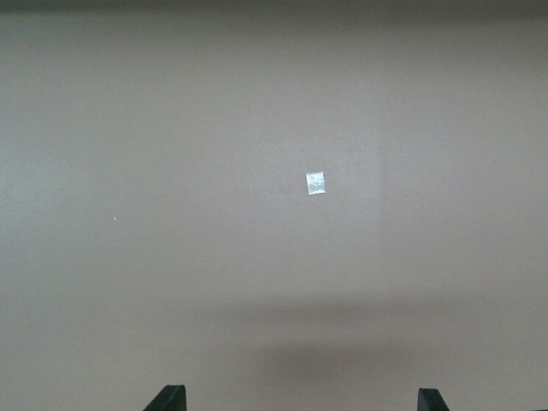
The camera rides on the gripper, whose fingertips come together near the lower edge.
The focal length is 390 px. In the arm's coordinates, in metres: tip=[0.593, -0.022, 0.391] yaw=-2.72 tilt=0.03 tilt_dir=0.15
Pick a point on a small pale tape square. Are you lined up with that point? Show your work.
Small pale tape square: pixel (317, 182)
Going straight down, the gripper lands at: (329, 269)
Offset right in the image ≈ -0.016 m
Offset up in the image ≈ 0.124 m
Image right, in the arm's axes = (cos(yaw), sin(yaw)) = (cos(-2.72), sin(-2.72)) = (-0.912, -0.409)
Image up, in the arm's axes = (-sin(yaw), cos(yaw)) = (0.409, -0.912)
Move = offset right · image right + offset up · image up = -0.016 · (-0.912, -0.409) + 0.124 · (0.409, -0.912) = (0.065, -0.107) m
Goal = tip + move = (0.593, -0.022) + (0.065, -0.107) = (0.658, -0.129) m
Distance to move = √(0.065² + (-0.107)²) = 0.125 m
Lined up (within 0.02 m)? 0.125 ≥ 0.02, so no
